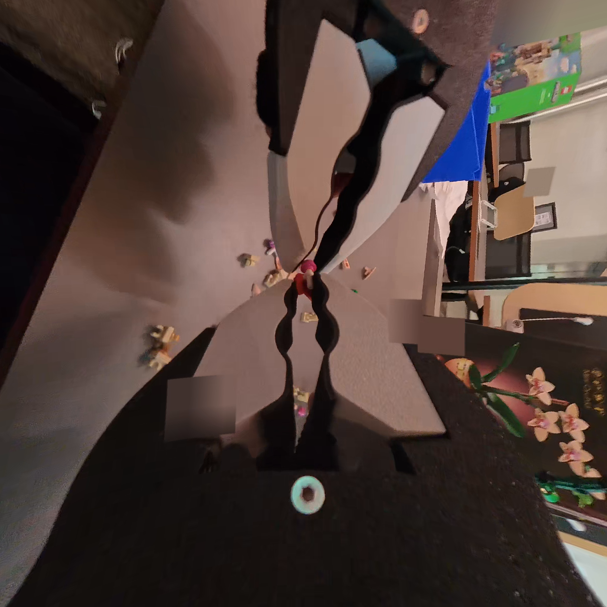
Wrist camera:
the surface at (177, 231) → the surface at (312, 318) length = 0.137 m
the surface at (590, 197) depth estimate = 3.898 m
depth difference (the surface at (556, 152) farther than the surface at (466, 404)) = 4.210 m
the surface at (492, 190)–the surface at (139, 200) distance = 3.195 m
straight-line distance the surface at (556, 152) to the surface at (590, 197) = 0.950 m
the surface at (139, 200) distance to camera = 0.139 m
